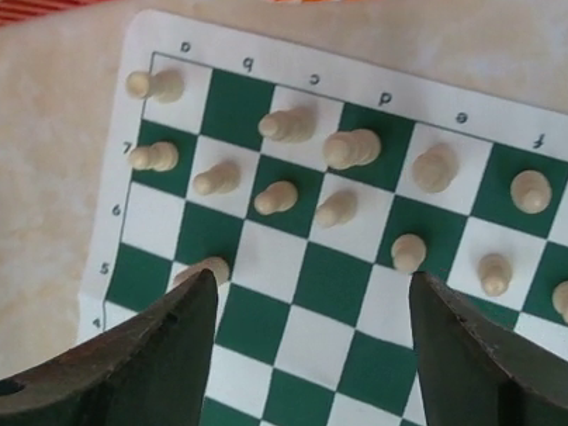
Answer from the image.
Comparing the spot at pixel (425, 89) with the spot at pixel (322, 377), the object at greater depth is the spot at pixel (322, 377).
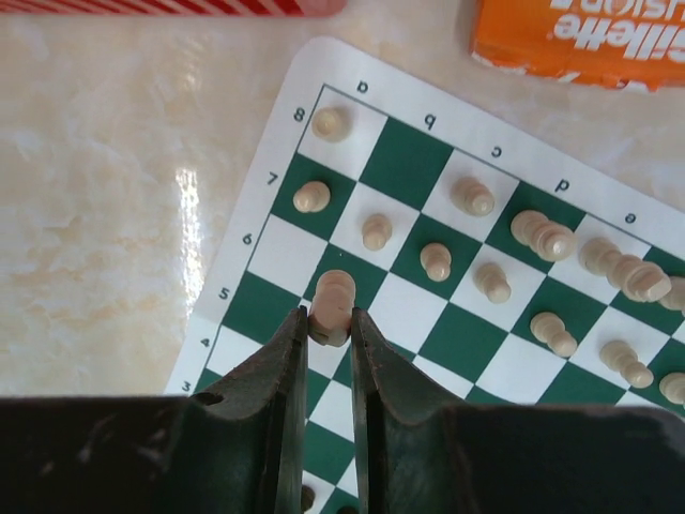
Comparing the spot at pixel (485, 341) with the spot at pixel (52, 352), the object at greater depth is the spot at pixel (52, 352).
